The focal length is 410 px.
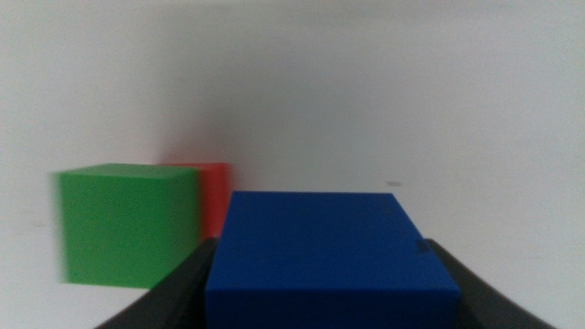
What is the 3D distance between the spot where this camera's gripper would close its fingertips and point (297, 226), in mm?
15

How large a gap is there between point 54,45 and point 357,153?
21.1 cm

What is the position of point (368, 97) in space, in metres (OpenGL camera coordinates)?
(0.053, 0.045, -0.267)

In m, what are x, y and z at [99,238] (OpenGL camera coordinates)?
(-0.082, -0.031, -0.182)

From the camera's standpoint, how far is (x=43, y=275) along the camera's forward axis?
0.28 m

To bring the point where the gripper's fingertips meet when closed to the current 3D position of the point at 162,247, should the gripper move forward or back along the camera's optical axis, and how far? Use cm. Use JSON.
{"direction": "forward", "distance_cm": 6.3}

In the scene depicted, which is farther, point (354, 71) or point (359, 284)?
point (354, 71)

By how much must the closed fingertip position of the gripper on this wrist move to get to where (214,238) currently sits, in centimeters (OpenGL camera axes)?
(-2.8, 1.1, -0.1)

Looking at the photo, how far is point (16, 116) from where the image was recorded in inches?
10.85

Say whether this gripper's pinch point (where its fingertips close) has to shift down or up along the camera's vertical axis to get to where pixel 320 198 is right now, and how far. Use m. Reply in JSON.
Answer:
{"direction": "up", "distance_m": 0.020}

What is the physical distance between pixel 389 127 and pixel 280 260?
187 mm

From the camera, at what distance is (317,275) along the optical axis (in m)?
0.10

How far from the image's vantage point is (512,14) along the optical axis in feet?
0.85

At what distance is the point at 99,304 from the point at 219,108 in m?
0.16

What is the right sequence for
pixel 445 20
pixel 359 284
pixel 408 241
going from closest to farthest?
pixel 359 284, pixel 408 241, pixel 445 20

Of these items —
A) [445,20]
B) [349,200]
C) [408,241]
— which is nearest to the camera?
[408,241]

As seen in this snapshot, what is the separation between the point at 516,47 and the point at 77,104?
0.28 metres

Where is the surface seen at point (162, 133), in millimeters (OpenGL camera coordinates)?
(-82, 21, -272)

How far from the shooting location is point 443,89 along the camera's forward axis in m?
0.26

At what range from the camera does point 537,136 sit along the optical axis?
0.26 metres

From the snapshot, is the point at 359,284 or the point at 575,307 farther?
the point at 575,307

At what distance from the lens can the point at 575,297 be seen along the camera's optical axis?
0.876 feet

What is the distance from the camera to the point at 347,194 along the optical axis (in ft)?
0.54

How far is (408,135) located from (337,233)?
0.542ft

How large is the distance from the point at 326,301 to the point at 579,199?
0.25 metres

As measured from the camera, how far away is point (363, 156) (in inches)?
10.57

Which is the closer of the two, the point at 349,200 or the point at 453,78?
the point at 349,200
